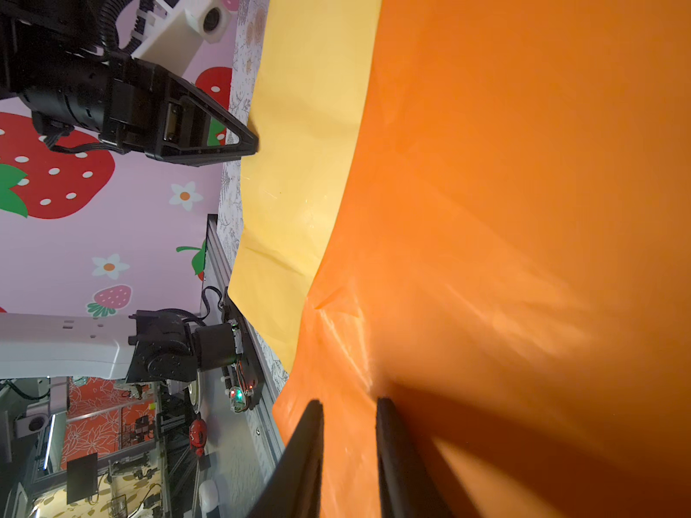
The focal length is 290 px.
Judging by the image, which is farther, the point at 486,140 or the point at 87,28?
the point at 87,28

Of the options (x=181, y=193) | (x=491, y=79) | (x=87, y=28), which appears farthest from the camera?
(x=181, y=193)

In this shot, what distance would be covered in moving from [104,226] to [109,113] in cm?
49.5

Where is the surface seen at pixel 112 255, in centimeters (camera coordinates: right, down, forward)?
(-48.9, -0.7, 61.7)

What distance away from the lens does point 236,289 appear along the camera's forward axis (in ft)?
0.893

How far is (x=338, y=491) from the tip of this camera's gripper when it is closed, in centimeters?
4.7

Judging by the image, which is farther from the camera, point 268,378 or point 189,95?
point 268,378

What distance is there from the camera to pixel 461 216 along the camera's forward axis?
70 mm

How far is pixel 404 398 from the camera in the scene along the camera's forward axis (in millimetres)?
101

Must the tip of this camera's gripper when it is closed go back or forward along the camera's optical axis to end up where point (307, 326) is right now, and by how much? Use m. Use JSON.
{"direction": "forward", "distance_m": 0.055}

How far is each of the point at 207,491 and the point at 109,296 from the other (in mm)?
467

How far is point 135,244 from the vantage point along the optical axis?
24.69 inches

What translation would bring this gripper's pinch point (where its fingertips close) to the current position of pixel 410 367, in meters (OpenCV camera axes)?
(0.020, -0.015, 0.003)

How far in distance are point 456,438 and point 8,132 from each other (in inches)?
27.39

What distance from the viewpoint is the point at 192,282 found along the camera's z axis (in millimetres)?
747

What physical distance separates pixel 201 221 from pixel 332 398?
25.47 inches

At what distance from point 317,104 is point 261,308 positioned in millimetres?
146

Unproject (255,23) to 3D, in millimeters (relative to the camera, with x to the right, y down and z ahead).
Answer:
(-122, -297, 390)

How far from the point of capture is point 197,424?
2.487 feet

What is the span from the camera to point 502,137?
6.0 centimetres

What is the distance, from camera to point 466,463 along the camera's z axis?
0.086 metres

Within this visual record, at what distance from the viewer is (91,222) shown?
1.855ft

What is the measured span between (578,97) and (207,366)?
471 millimetres

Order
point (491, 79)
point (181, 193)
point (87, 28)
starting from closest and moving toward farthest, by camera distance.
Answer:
1. point (491, 79)
2. point (87, 28)
3. point (181, 193)

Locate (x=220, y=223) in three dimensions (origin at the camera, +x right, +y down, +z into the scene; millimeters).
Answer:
(-253, -68, 594)

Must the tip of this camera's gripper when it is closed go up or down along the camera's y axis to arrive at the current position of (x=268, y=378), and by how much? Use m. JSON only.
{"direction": "down", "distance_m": 0.102}

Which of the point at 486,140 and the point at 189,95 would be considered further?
the point at 189,95
